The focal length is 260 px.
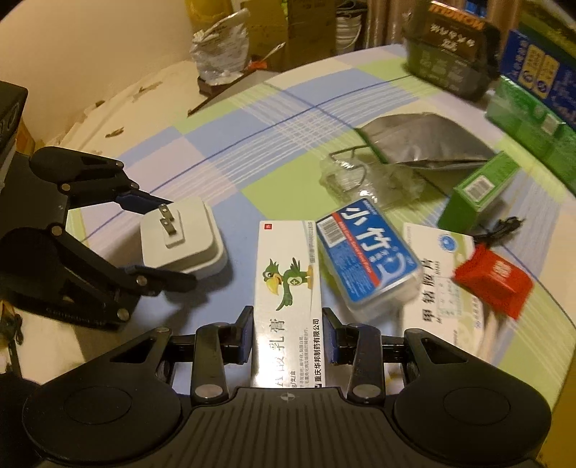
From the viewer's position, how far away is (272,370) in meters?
0.117

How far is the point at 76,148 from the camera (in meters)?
0.885

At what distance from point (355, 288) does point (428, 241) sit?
87 mm

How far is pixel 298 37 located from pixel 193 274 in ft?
3.772

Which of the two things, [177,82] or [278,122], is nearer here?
[278,122]

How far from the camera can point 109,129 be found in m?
0.908

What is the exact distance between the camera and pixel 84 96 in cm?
100.0

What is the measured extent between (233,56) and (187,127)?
81.5 cm

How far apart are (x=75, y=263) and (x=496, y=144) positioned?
0.511 meters

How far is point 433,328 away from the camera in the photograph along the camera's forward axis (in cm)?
16.1

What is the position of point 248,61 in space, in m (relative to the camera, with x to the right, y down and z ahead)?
(-0.161, -0.795, 0.933)

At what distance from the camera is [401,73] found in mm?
410

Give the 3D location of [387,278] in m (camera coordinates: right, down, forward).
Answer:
(0.061, 0.018, 0.156)

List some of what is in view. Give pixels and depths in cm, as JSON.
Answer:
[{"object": "white medicine box", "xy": [443, 284], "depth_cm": 17.7}, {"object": "adapter", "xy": [184, 241], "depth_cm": 18.1}, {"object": "blue floss-pick box", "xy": [367, 252], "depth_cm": 17.0}, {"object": "long white ointment box", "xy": [288, 274], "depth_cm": 14.4}, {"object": "red packet", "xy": [493, 284], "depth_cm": 15.3}]

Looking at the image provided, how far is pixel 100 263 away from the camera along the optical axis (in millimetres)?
125

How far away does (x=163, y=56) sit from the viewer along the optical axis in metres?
1.145

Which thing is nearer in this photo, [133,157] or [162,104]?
[133,157]

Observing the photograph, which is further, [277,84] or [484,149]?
[277,84]
